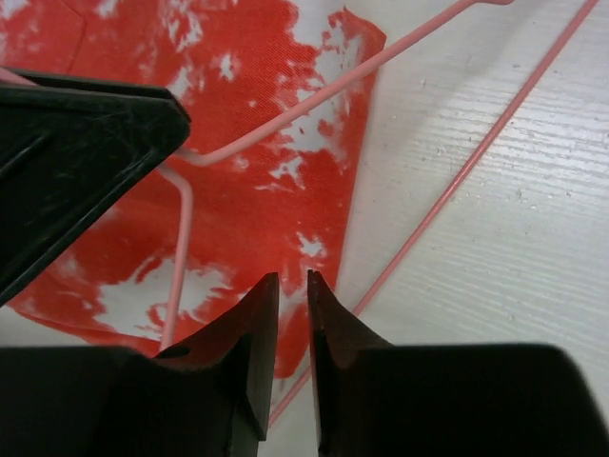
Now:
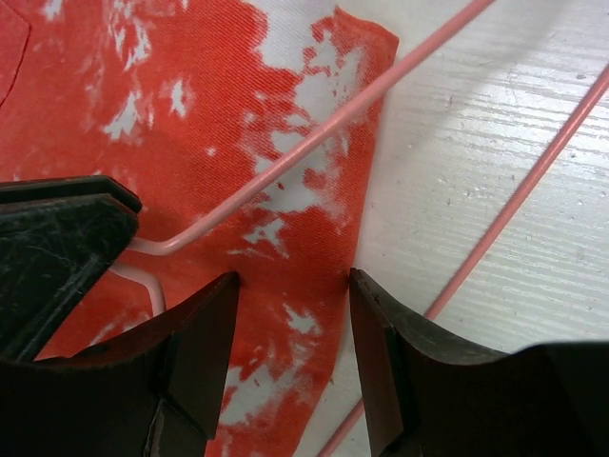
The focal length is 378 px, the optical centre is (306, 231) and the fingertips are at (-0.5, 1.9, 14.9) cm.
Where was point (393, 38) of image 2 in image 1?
[382, 34]
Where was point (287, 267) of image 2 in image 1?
[302, 197]
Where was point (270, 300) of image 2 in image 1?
[287, 228]
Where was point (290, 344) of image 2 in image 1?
[301, 267]
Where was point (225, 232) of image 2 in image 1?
[256, 169]
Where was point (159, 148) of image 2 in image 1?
[209, 104]
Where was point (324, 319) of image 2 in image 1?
[329, 243]
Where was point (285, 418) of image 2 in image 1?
[296, 328]
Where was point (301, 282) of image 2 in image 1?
[312, 210]
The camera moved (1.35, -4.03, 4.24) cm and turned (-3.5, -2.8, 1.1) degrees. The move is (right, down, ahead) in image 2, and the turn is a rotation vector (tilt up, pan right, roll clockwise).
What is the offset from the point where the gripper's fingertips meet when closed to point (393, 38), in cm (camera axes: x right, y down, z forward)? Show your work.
Match in image 1: (382, 34)
Lens distortion: small
Without the rotation = (382, 34) rotated by (3.5, 2.8, -1.1) degrees = (400, 0)
Parallax in y = 0 - 38 = -38 px
Pixels from centre = 0 - 231 = -231 px
Depth = (focal length · move down - pixels from centre · move ahead) / parallax = (378 · (-4.03) - (-231) · 4.24) / (-38) = (-1523.34 - (-979.44)) / (-38) = -543.9 / (-38) = 14.3 cm
Right of the camera = (x - centre x) · depth / focal length = (393 - 306) · 14.3 / 378 = 3.3 cm
Down from the camera = (y - centre y) · depth / focal length = (38 - 231) · 14.3 / 378 = -7.3 cm
From the fingertips = (right, down, depth) - fingertips = (3.3, -7.3, 14.3) - (-0.5, 1.9, 14.9) = (3.8, -9.2, -0.6) cm
If I closed now, would that point be between the fingertips? no
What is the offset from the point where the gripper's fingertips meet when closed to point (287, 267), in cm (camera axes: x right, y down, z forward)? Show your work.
Match in image 1: (302, 197)
Lens distortion: small
Without the rotation = (302, 197) rotated by (3.5, 2.8, -1.1) degrees = (320, 173)
Parallax in y = 173 - 267 = -94 px
Pixels from centre = 173 - 231 = -58 px
Depth = (focal length · move down - pixels from centre · move ahead) / parallax = (378 · (-4.03) - (-58) · 4.24) / (-94) = (-1523.34 - (-245.92)) / (-94) = -1277.42 / (-94) = 13.6 cm
Right of the camera = (x - centre x) · depth / focal length = (287 - 306) · 13.6 / 378 = -0.7 cm
Down from the camera = (y - centre y) · depth / focal length = (267 - 231) · 13.6 / 378 = 1.3 cm
From the fingertips = (right, down, depth) - fingertips = (-0.7, 1.3, 13.6) - (-0.5, 1.9, 14.9) = (-0.2, -0.6, -1.3) cm
If I closed now, would that point be between the fingertips? maybe
